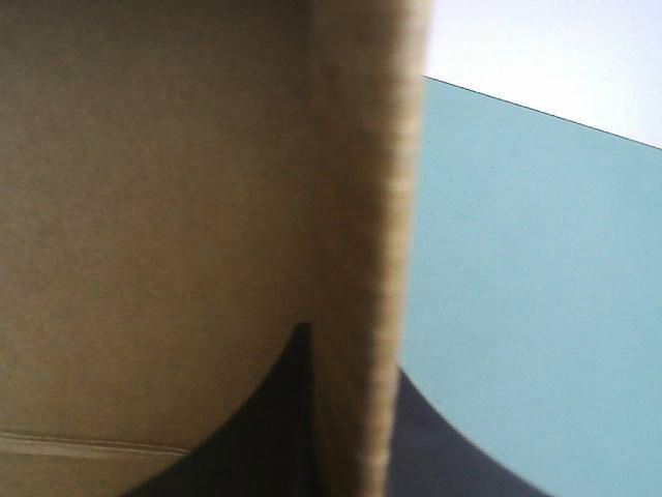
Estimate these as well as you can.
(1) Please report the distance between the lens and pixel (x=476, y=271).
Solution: 52.4 cm
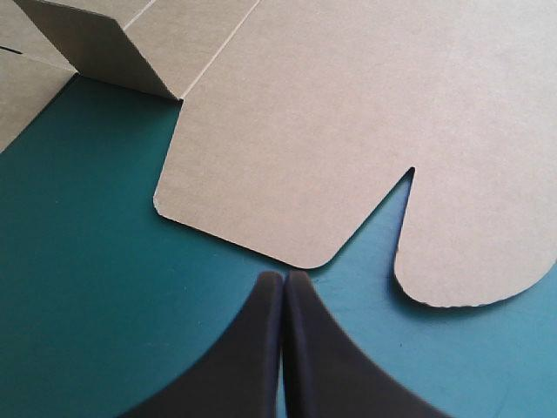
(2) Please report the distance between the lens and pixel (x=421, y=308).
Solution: 24.3 cm
